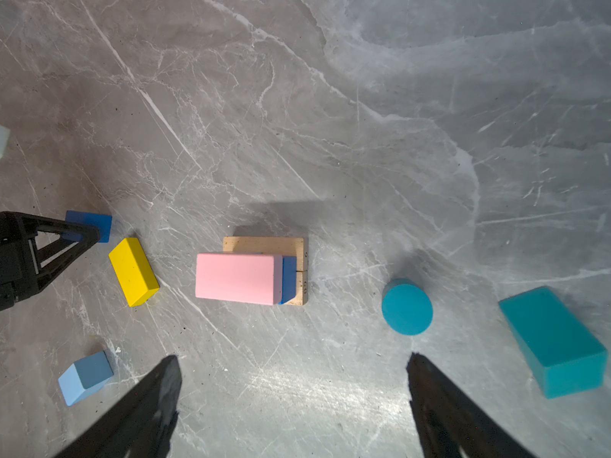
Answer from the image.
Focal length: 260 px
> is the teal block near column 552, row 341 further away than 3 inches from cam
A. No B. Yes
B
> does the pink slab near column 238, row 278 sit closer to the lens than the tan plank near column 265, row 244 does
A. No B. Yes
B
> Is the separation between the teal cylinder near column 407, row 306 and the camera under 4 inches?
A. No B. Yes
A
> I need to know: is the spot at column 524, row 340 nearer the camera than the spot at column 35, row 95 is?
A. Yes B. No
A
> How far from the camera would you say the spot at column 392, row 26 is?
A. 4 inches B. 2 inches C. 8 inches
C
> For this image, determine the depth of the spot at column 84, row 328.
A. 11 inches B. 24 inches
A
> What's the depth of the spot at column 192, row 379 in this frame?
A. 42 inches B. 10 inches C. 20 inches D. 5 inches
B
